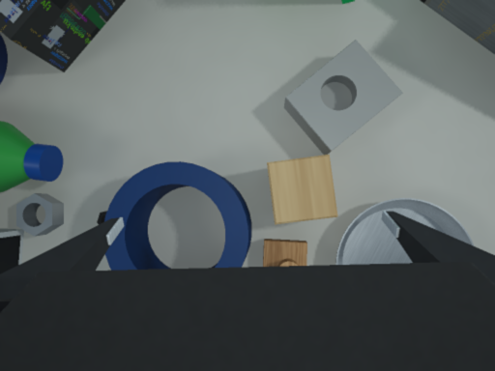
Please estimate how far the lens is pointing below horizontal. 85°.
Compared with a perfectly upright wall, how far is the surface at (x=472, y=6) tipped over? 0°.
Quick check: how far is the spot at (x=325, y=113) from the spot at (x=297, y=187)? 6.5 cm.
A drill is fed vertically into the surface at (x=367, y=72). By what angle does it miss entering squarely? 0°.
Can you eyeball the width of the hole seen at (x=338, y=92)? 2.8 cm.
